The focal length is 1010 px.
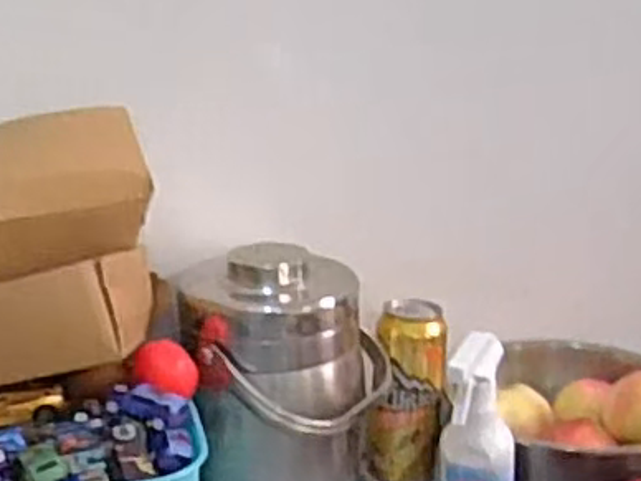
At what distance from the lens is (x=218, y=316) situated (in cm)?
79.8

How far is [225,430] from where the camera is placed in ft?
2.673

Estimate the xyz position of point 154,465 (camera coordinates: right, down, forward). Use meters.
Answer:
(-0.114, 0.156, 0.688)

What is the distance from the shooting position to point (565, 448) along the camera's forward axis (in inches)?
34.85

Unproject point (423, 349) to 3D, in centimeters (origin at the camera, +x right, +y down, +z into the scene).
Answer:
(9.4, 9.9, 89.5)

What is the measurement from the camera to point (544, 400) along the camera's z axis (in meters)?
0.941

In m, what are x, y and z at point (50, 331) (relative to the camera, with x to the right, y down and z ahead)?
(-0.185, 0.064, 0.696)

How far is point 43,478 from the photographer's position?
658mm

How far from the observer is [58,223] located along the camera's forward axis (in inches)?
27.94

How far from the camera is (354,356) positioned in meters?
0.835

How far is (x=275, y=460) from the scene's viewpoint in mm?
826

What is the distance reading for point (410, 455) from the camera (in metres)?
0.915
